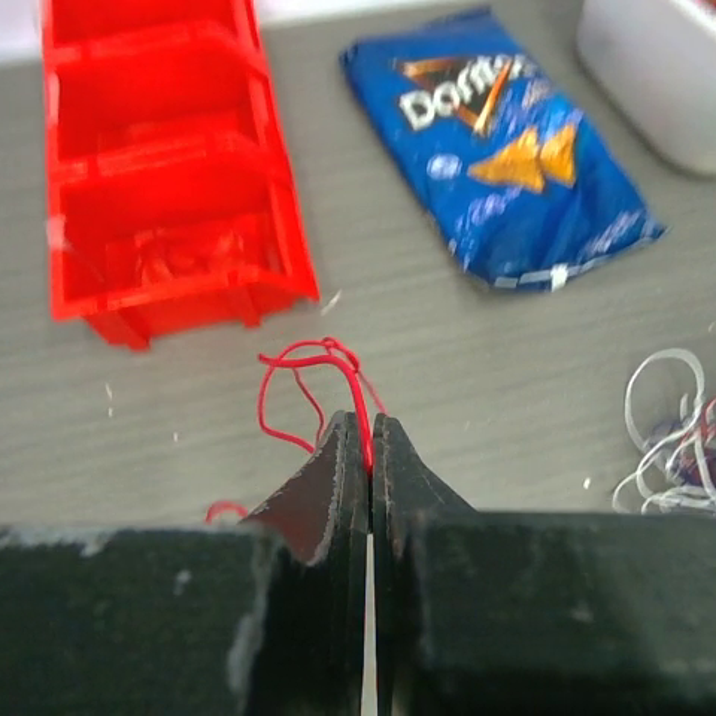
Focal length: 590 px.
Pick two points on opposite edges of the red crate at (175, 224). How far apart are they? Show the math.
True size ≈ 18.0 cm
Edge pixels: (48, 175), (289, 169)
Size in the image = √((289 - 48)² + (175 - 169)²) = 241 px
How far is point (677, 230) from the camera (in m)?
0.50
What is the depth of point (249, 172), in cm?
46.1
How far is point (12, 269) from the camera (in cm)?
48.8
